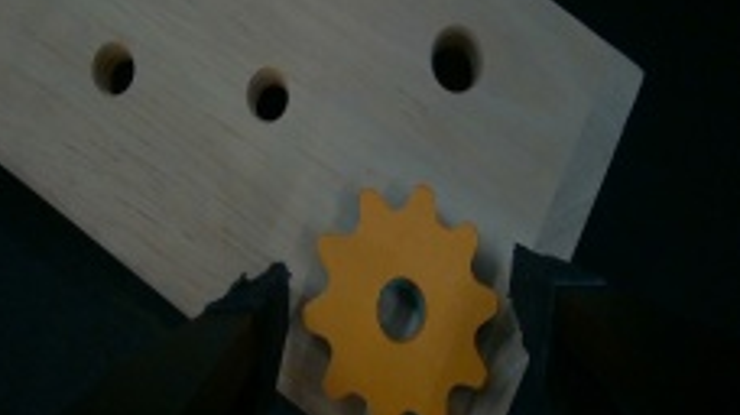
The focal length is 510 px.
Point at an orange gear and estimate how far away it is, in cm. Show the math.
Pixel: (404, 248)
Endpoints: (306, 318), (497, 306)
Size in the image = sqrt((497 - 306)^2 + (318 - 306)^2) = 191 px
Real size: about 5.2 cm
Distance from the camera = focal length * real size / size in the image = 510 * 5.2 / 191 = 13.9 cm
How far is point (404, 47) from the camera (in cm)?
15.6
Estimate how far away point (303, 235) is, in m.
0.152
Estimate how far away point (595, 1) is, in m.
0.298
